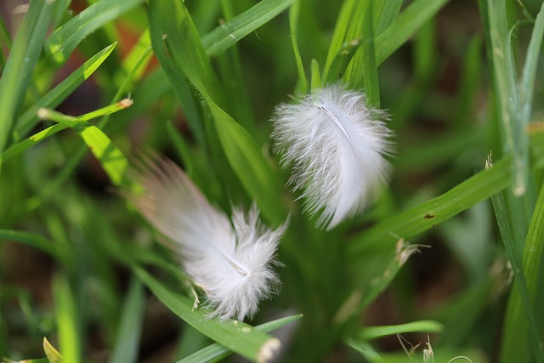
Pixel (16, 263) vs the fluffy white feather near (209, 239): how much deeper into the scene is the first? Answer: about 5.2 cm
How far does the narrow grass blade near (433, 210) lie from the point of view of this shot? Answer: about 17.3 cm
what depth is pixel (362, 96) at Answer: about 17.4 cm
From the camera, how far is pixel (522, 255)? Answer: about 17.6 cm
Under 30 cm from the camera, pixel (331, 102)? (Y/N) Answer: Y
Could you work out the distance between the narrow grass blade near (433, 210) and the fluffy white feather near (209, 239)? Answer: about 5.0 cm
